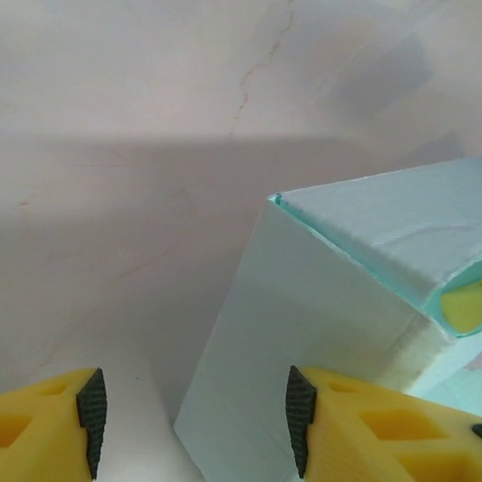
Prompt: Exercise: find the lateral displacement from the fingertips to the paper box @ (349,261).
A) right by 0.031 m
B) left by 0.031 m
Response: A)

